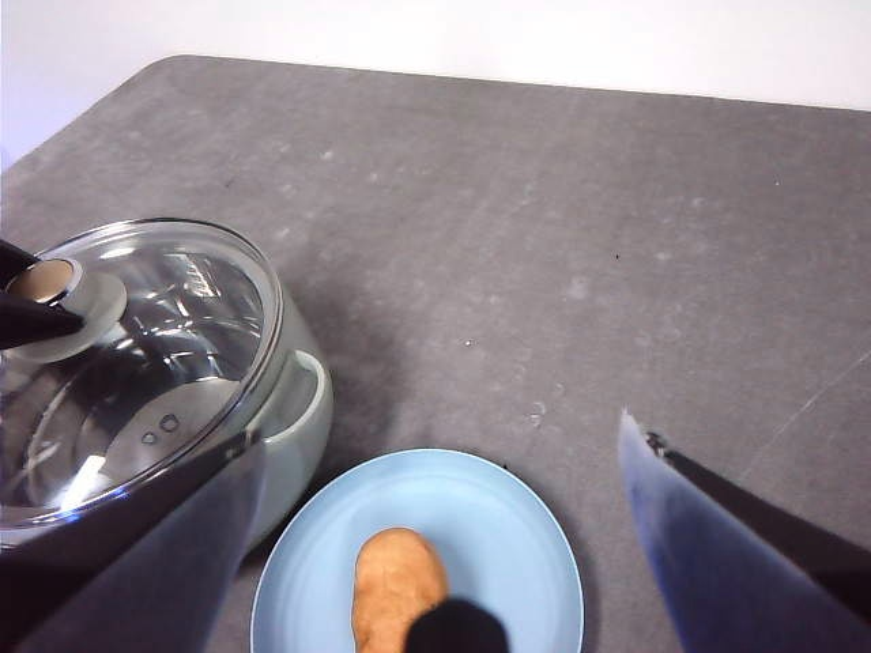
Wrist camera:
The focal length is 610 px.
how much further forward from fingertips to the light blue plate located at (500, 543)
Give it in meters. around 0.210 m
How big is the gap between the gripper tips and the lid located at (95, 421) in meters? around 0.441 m
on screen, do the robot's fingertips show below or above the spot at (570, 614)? above
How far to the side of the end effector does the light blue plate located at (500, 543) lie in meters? 0.036 m right
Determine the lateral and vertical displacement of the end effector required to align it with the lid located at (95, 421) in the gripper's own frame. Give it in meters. 0.270 m left, then 0.170 m down
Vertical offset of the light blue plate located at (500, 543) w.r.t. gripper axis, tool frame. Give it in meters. 0.209 m down
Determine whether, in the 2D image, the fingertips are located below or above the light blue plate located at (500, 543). above
